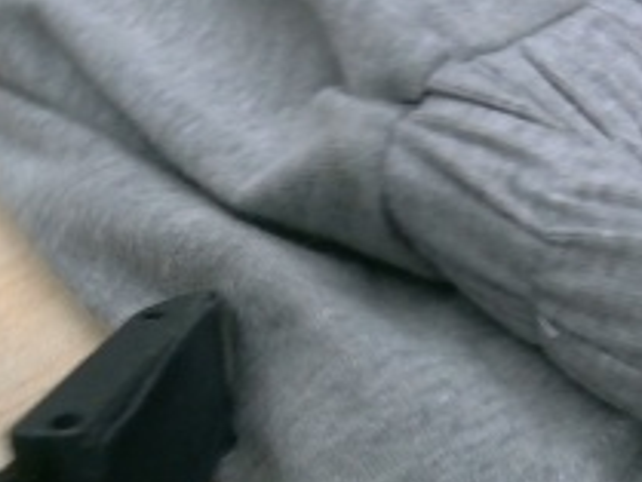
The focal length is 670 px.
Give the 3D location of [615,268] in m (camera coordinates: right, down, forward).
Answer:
(0.043, 0.004, 0.091)

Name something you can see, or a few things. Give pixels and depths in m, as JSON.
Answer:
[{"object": "grey cloth", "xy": [385, 222], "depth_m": 0.099}]

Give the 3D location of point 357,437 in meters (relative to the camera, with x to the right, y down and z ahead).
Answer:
(0.005, 0.025, 0.083)

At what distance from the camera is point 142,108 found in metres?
0.126

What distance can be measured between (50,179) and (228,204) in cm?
4.2

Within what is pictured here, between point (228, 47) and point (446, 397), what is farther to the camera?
point (228, 47)

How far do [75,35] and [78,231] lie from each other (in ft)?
0.137

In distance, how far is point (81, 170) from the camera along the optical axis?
0.127 metres

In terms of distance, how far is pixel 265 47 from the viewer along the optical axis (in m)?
0.134

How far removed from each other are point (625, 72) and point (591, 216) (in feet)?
0.116

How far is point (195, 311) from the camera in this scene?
86 millimetres

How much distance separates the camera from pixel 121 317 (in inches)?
4.01

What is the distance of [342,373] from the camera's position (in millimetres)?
87

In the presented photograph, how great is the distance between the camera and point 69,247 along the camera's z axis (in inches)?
4.67

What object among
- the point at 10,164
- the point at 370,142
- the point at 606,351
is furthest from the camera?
the point at 10,164

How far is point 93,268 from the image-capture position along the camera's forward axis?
0.365 ft

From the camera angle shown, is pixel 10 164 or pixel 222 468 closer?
pixel 222 468
